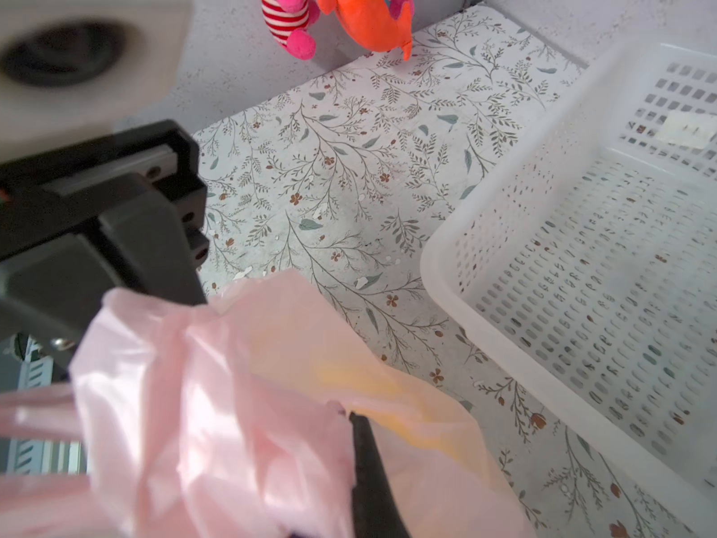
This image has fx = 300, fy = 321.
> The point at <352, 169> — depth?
16.8 in
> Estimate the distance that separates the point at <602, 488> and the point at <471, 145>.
14.3 in
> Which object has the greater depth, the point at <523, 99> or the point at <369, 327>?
the point at <523, 99>
